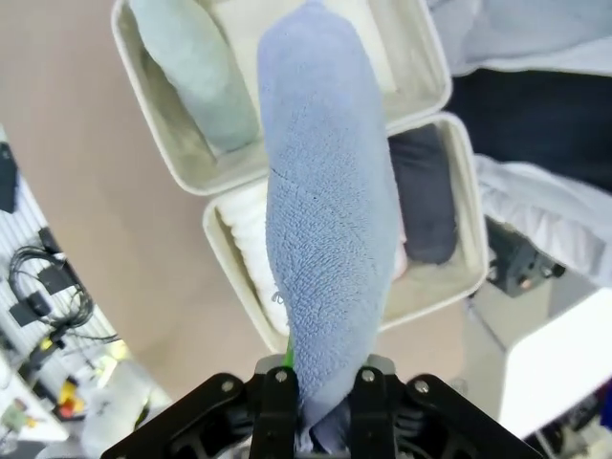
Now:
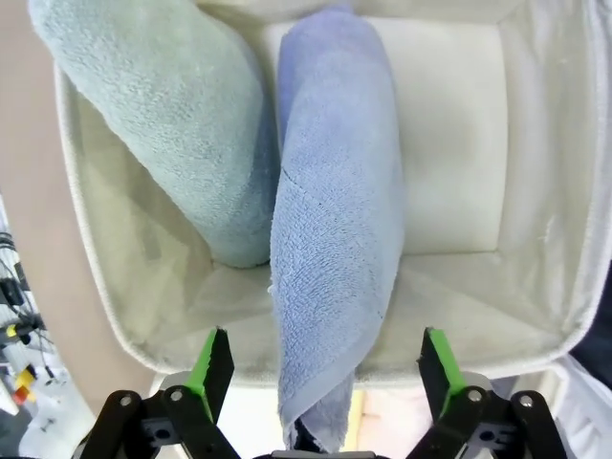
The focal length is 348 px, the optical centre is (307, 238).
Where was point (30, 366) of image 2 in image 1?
[69, 377]
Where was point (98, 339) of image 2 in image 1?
[138, 275]
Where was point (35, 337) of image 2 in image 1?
[70, 340]
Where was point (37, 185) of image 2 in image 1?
[67, 162]
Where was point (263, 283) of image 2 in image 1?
[257, 150]
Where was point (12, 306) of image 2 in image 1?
[41, 318]
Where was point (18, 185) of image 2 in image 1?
[47, 170]
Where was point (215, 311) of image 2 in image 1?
[233, 167]
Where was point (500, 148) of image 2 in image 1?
[378, 33]
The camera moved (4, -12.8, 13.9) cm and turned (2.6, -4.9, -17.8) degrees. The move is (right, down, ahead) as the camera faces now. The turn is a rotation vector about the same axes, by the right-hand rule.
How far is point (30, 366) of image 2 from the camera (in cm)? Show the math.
Match in image 1: (69, 377)
Lens distortion: too large to triangulate
Estimated depth ≈ 65.6 cm
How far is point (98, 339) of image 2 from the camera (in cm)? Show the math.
Match in image 1: (138, 275)
Lens distortion: too large to triangulate
Estimated depth ≈ 38.0 cm
